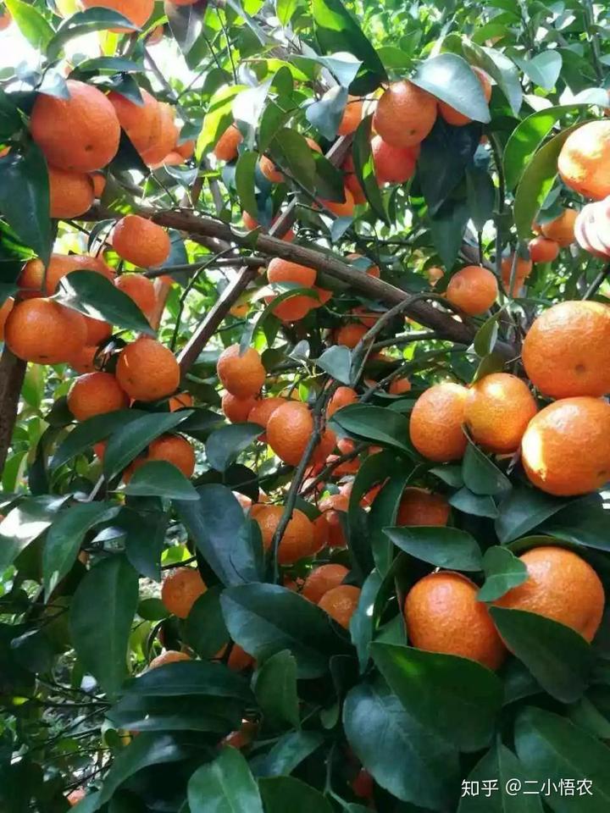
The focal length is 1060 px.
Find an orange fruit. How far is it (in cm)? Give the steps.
Position in the image: (451, 619)
Edges: (412, 587), (501, 661)
Span in the image = √((501 - 412)² + (661 - 587)²) = 116 px
Physical span ≈ 6.1 cm
Depth = focal length × physical span / span in the image = 1060 × 6.1 / 116 = 55.7 cm
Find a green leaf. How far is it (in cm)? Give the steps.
Position in the image: (114, 625)
Edges: (101, 686), (109, 555)
Span in the image = √((109 - 101)² + (686 - 555)²) = 131 px
Physical span ≈ 7.8 cm
Depth = focal length × physical span / span in the image = 1060 × 7.8 / 131 = 63.1 cm
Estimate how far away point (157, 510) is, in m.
0.675
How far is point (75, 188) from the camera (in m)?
0.678
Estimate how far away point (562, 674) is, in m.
0.520
